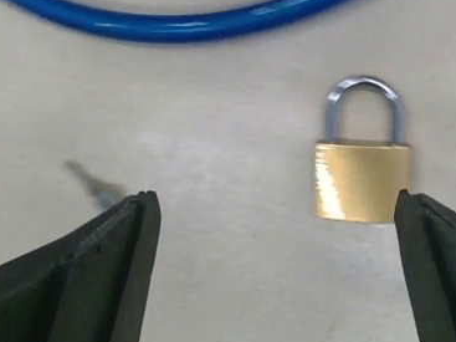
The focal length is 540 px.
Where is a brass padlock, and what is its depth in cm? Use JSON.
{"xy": [362, 167], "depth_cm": 21.5}
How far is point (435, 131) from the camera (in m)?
0.215
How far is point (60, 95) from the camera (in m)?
0.243
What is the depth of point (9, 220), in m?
0.260
